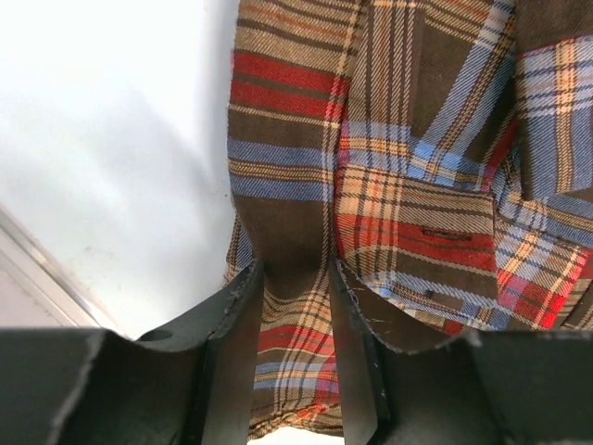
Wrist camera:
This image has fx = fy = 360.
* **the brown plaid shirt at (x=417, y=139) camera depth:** 5.7 inches.
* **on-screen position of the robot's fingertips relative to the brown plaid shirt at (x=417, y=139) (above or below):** Below.
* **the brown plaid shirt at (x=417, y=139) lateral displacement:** Right: 1.9 inches.
